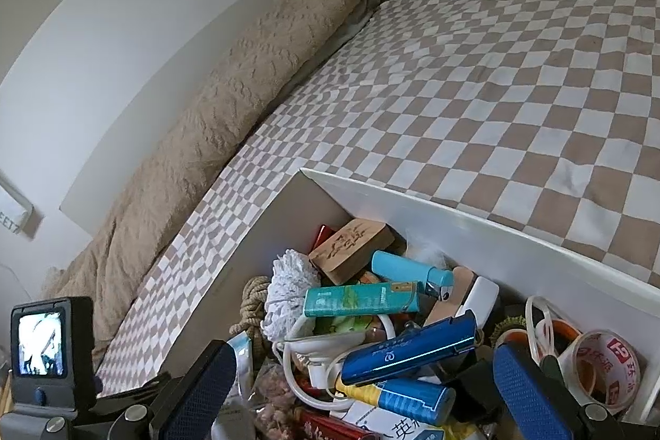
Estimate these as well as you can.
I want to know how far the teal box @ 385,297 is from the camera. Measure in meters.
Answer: about 0.205 meters
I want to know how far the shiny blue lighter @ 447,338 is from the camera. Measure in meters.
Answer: about 0.144 meters
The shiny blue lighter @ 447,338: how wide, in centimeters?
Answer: about 1.8 centimeters
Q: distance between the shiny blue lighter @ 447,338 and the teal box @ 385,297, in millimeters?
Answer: about 67 millimeters
